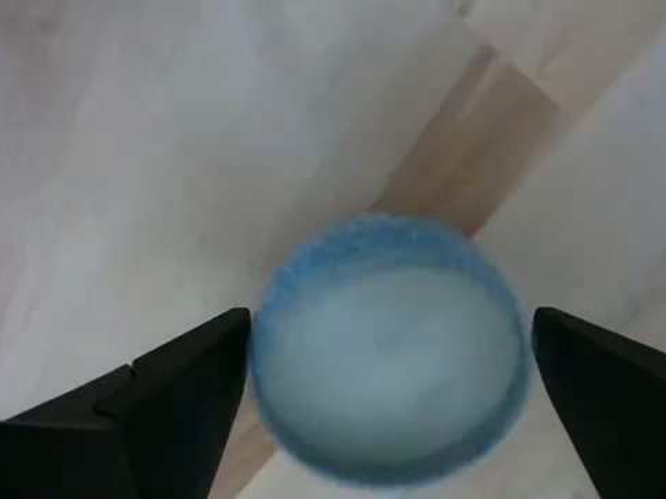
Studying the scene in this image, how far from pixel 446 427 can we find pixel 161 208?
92 millimetres

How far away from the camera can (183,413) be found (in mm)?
75

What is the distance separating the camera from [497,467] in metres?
0.147

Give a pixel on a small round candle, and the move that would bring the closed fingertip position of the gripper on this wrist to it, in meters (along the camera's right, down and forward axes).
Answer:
[386, 354], offset (-0.003, 0.003, -0.009)

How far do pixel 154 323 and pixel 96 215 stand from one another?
0.035 m

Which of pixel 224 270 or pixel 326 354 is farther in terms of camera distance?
pixel 224 270

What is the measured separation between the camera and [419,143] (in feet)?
0.374

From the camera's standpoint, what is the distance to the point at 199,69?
112 mm

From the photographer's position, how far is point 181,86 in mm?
113

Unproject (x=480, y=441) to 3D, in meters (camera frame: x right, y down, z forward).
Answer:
(0.034, 0.044, 0.100)

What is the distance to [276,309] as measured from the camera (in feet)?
0.335

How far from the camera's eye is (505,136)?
0.368 feet

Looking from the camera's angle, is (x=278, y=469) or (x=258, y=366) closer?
(x=258, y=366)

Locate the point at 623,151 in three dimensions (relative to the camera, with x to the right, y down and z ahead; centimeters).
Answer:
(7.5, -2.5, 11.1)

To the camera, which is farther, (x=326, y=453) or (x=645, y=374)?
(x=326, y=453)

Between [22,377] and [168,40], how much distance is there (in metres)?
0.113

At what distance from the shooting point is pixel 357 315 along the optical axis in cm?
10.0

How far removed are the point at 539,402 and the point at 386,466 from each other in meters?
0.064
